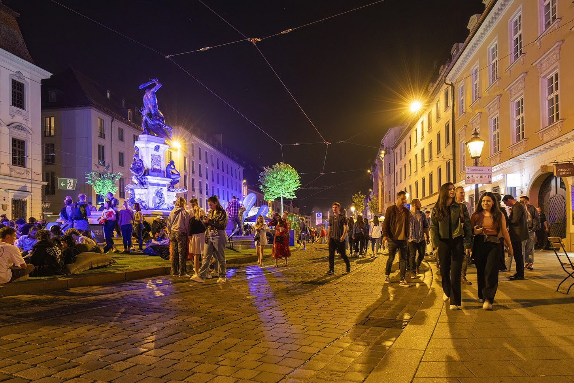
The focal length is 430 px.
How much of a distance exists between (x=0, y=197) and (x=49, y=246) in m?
24.0

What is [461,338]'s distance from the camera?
4436mm

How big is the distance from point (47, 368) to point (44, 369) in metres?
0.03

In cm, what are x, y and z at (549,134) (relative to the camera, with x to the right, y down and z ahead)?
(989, -213, 1640)

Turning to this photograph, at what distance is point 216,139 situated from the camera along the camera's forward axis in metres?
72.6

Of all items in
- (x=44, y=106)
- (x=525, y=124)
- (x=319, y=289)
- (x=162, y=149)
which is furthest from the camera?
(x=44, y=106)

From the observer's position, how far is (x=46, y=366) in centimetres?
367

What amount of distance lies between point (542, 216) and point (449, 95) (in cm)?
1701

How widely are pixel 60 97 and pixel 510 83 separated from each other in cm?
3900

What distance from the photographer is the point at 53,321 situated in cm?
544

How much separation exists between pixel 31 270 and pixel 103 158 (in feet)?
122

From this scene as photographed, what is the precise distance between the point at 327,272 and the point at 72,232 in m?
7.47

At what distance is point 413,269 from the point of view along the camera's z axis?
33.0 ft

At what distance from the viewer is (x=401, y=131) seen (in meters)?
54.5

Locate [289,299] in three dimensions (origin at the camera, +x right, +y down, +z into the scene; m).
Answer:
(0.04, 1.82, 7.22)

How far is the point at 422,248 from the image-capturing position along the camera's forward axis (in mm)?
10637

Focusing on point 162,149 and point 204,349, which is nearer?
point 204,349

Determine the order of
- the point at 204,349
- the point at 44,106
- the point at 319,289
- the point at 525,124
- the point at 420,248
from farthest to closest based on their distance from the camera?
the point at 44,106
the point at 525,124
the point at 420,248
the point at 319,289
the point at 204,349

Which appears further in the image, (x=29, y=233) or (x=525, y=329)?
(x=29, y=233)

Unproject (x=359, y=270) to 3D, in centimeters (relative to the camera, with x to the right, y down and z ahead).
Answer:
(204, 223, 1222)

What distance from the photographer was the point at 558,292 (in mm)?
7002

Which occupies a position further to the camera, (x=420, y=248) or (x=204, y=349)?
(x=420, y=248)

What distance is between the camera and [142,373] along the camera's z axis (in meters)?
3.52
